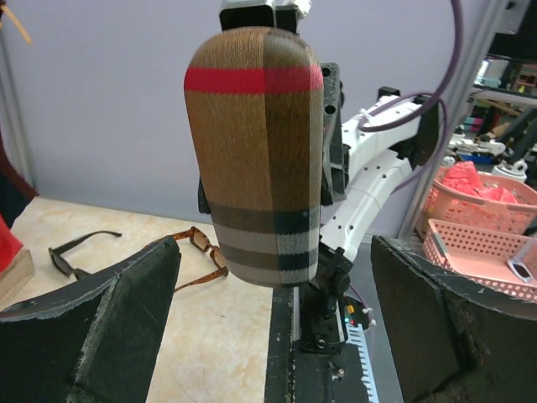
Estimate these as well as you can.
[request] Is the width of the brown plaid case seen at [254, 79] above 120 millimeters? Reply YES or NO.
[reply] NO
